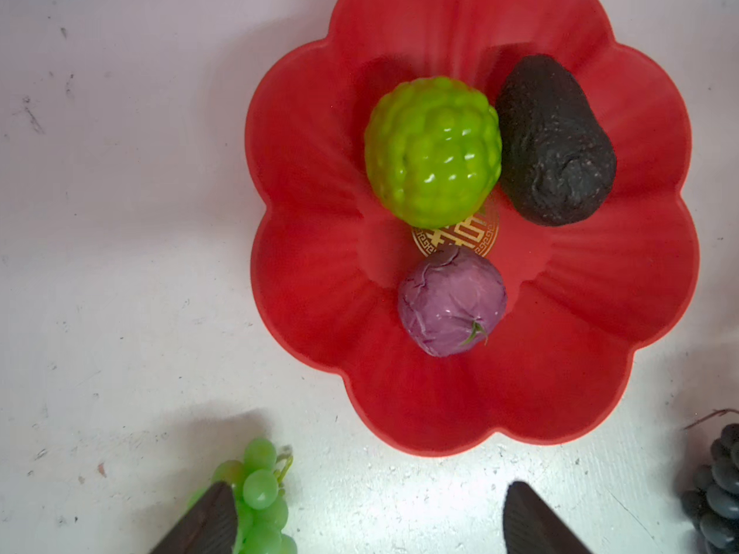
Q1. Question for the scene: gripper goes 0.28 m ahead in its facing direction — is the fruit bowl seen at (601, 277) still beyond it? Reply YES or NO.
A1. NO

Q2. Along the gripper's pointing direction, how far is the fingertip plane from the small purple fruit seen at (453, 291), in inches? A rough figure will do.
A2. Approx. 5 in.

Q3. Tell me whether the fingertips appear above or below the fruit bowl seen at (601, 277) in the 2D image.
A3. In the 2D image, the fingertips are below the fruit bowl seen at (601, 277).

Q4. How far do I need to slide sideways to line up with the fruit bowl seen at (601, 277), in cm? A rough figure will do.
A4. Approximately 15 cm to the right.

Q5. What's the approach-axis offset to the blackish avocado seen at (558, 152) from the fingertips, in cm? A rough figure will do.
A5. That'd be 16 cm.

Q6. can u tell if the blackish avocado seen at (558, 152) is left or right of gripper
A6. Hmm, right.

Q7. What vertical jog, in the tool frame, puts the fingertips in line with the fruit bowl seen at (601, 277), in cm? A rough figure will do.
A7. Shift 2 cm down.

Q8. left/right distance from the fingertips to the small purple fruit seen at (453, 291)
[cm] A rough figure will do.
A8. That's 5 cm to the right.

